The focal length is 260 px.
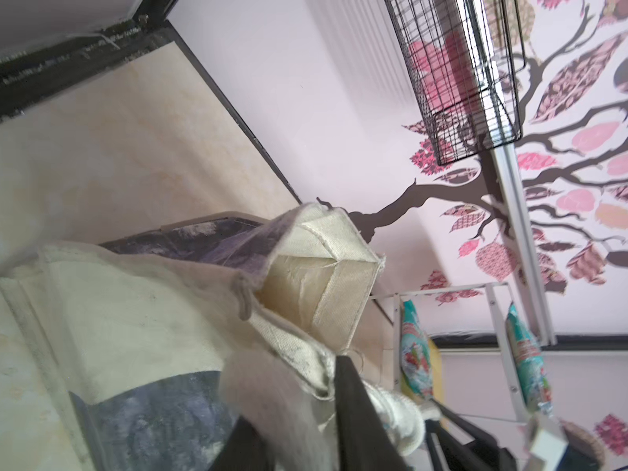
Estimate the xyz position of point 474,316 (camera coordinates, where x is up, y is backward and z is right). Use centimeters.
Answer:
(-25.0, -90.9, 53.6)

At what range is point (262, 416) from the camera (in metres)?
0.068

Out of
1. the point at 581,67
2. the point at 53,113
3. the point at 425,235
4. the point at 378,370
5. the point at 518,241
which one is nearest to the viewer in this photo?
the point at 53,113

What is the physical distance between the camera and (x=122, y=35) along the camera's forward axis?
39.6 cm

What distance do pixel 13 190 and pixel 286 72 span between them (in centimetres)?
41.3

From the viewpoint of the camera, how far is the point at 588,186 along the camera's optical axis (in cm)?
51.2

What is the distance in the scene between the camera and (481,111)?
0.442 m

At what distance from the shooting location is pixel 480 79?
397 millimetres

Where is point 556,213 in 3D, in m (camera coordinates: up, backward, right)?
(0.044, -0.567, 0.508)

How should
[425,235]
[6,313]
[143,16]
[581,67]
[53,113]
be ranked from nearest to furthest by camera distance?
[6,313] → [53,113] → [581,67] → [143,16] → [425,235]

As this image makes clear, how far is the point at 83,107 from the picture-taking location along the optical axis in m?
0.304

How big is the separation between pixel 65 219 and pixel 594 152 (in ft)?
2.585

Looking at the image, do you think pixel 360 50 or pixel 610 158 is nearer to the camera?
pixel 360 50

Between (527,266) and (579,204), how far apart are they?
161mm

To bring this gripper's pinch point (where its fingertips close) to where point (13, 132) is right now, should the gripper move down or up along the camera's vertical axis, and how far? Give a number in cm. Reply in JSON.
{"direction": "up", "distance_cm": 14.3}

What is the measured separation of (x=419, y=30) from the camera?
382 mm

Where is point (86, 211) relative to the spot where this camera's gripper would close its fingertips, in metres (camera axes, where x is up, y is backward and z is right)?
(0.073, -0.191, -0.253)

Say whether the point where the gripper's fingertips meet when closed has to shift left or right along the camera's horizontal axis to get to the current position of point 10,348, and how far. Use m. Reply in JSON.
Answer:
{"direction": "left", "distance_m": 0.259}

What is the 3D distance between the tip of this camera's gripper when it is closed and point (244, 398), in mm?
30

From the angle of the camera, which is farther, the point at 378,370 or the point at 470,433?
the point at 378,370

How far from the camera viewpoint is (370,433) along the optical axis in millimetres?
65

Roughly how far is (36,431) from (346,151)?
1.865 feet

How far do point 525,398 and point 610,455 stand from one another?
1.821 ft

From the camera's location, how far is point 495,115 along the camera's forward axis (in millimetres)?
431

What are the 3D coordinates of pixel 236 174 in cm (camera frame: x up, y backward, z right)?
(10.9, -48.7, -14.7)

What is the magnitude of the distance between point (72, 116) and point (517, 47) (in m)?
0.607

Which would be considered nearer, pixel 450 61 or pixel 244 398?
pixel 244 398
